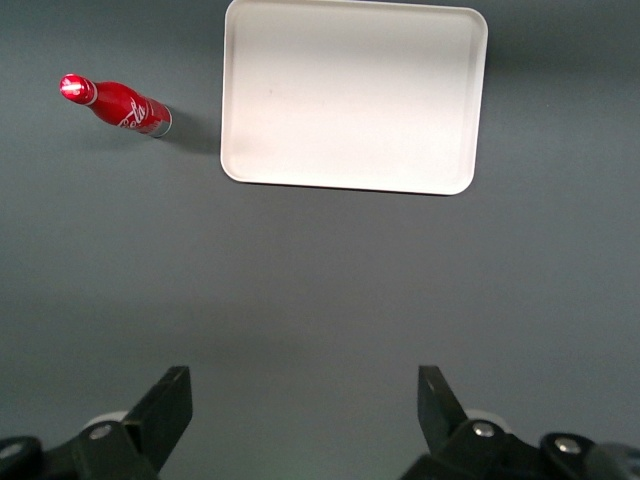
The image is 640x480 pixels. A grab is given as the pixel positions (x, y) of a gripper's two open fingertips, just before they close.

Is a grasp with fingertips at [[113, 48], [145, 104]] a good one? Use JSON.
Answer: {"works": false, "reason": "misses"}

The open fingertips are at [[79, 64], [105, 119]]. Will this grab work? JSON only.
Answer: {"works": true}

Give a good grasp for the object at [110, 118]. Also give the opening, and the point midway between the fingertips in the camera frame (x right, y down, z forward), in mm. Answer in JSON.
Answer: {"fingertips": [[76, 114], [101, 74]], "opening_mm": 54, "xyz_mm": [-267, -166, 433]}

